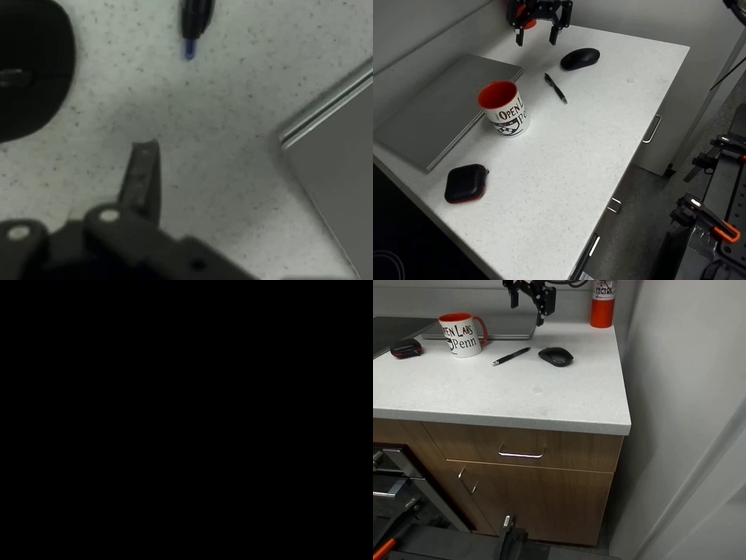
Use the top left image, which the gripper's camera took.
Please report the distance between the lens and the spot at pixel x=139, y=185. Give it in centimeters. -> 13.3
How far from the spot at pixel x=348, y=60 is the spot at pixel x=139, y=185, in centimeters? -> 17.8
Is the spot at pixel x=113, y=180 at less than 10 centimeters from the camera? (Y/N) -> N.
